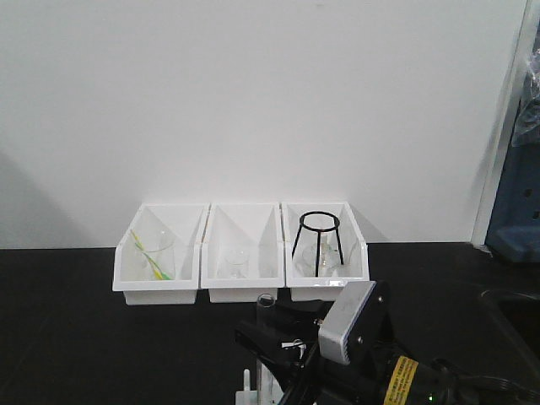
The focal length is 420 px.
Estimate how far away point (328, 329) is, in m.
0.30
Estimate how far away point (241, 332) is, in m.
0.40
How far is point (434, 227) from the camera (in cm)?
100.0
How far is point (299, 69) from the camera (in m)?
0.83
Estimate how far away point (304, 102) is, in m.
0.86
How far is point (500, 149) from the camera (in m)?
0.90
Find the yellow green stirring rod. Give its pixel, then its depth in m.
(159, 273), 0.864 m
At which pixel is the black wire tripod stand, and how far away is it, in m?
(320, 222), 0.958 m
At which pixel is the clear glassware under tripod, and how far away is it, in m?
(304, 261), 0.920 m
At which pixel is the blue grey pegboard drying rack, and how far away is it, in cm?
(514, 227), 95.7 cm
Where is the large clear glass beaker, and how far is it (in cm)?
(157, 246), 96.0 cm
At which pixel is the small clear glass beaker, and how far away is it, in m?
(239, 260), 0.917 m
